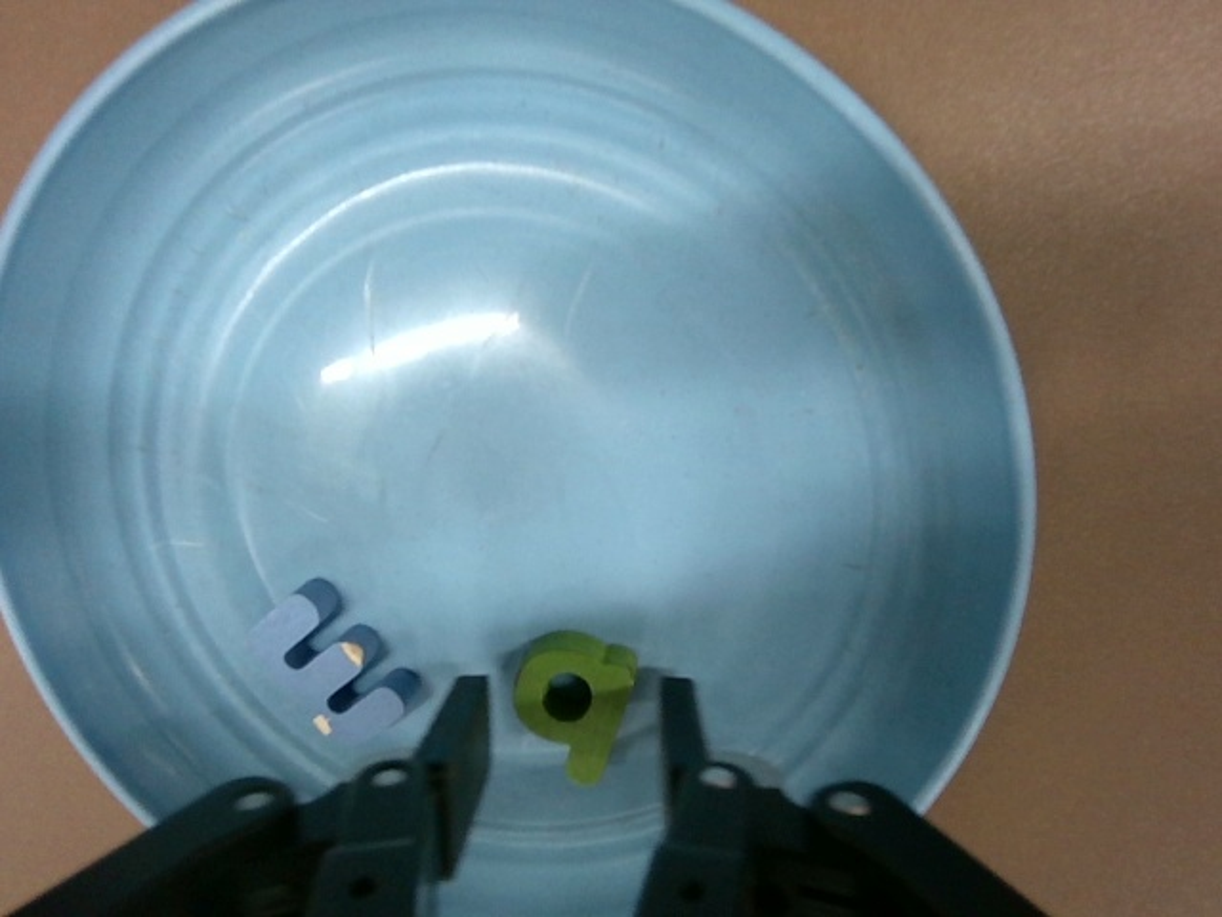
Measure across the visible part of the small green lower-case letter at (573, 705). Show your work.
Physical size ≈ 2.4 cm
Endpoints: (516, 686), (621, 721)
Apparent size = √((621 − 516)² + (721 − 686)²) = 111 px
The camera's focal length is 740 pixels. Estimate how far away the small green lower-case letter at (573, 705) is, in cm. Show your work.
Distance = focal length × physical size / apparent size = 740 × 2.4 / 111 = 16.0 cm
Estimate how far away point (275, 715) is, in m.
0.174
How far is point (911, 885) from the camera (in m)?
0.091
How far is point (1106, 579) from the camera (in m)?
0.151
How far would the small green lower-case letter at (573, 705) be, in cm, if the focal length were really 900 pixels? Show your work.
Distance = focal length × physical size / apparent size = 900 × 2.4 / 111 = 19.5 cm
